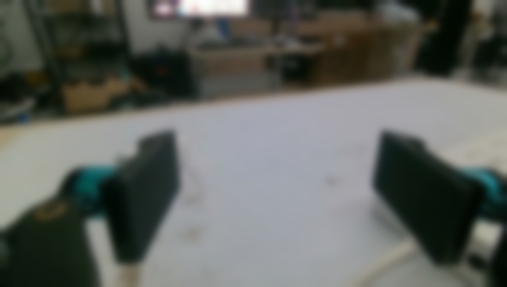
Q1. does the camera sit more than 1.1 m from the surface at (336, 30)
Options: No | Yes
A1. Yes

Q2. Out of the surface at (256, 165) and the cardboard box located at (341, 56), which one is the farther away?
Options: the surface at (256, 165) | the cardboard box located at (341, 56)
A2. the cardboard box located at (341, 56)

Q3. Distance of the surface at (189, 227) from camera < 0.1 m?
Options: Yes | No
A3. No

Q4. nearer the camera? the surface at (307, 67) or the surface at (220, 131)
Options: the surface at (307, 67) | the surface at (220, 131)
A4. the surface at (220, 131)

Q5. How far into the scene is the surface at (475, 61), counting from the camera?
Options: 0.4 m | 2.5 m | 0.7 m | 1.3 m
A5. 2.5 m

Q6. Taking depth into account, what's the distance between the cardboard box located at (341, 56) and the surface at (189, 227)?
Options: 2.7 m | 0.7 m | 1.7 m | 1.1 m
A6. 2.7 m

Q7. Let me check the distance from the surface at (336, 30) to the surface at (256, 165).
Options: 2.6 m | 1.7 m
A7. 2.6 m

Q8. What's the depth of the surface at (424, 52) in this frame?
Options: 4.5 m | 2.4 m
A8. 2.4 m

